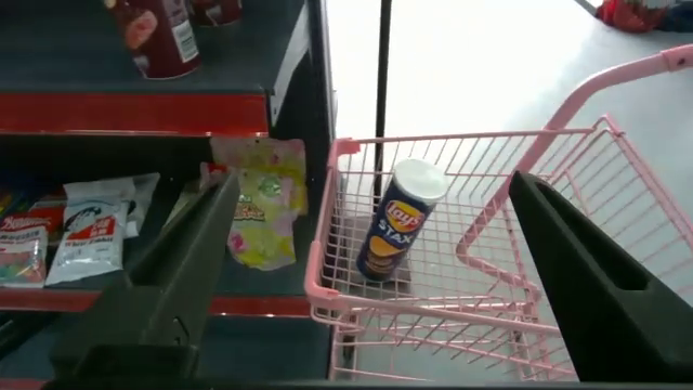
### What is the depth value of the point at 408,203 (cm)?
roughly 41.4 centimetres

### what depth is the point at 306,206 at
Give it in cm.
roughly 72.2 centimetres

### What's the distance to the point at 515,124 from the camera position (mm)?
roughly 1858 millimetres

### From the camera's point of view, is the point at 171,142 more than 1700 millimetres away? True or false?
false

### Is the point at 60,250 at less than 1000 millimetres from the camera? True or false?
true

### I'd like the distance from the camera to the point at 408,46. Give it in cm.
roughly 237.4 centimetres

